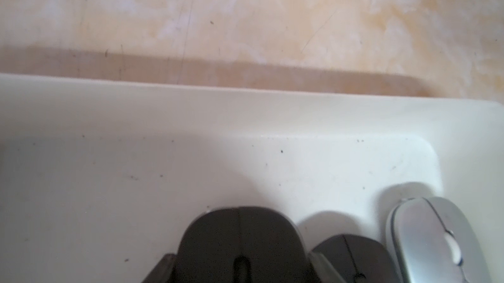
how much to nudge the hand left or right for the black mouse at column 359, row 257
right by 57 millimetres
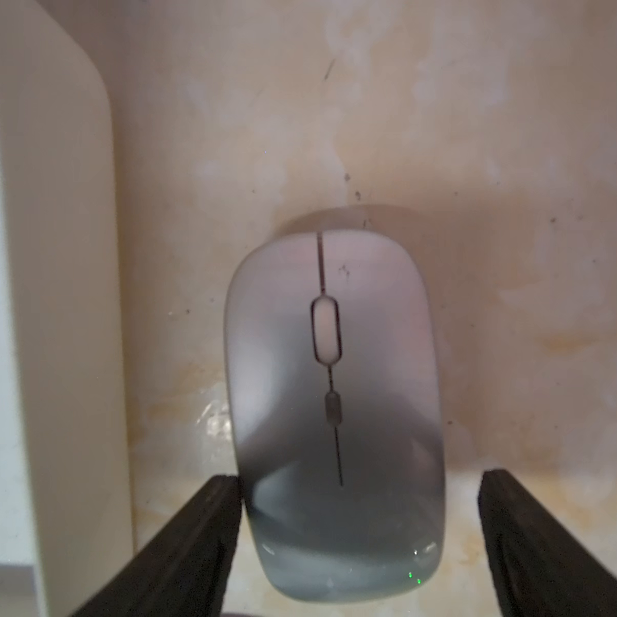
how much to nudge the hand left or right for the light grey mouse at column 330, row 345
left by 6 millimetres
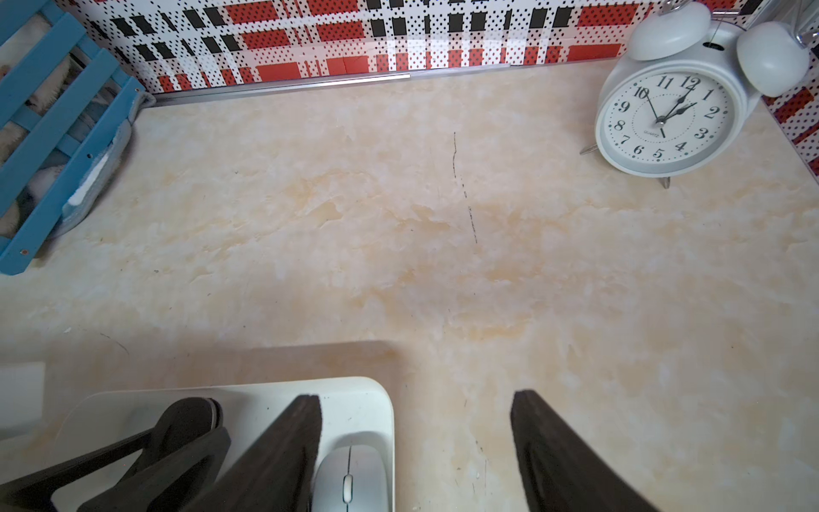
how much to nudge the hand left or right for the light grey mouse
left by 45 millimetres
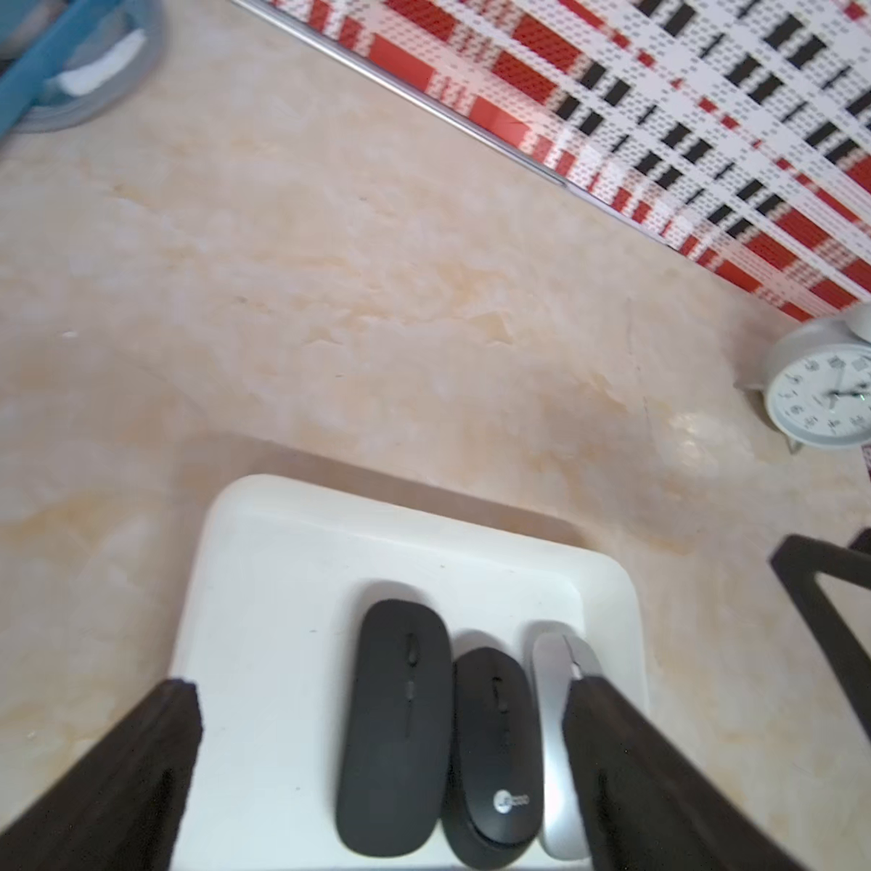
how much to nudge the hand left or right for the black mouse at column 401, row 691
right by 14 millimetres
